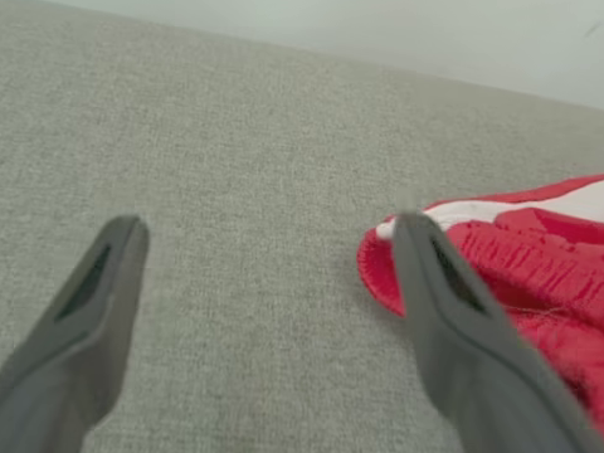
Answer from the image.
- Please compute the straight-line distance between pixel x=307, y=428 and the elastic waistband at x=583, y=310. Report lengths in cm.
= 8.0
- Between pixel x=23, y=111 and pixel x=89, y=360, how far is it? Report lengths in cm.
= 20.8
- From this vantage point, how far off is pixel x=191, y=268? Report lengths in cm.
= 20.6
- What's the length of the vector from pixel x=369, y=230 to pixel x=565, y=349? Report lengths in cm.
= 9.3
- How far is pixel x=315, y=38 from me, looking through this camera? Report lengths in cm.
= 55.2
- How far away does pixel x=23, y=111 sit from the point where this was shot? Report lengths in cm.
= 25.2
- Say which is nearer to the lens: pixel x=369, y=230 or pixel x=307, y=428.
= pixel x=307, y=428
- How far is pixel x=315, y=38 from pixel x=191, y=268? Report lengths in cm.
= 39.6
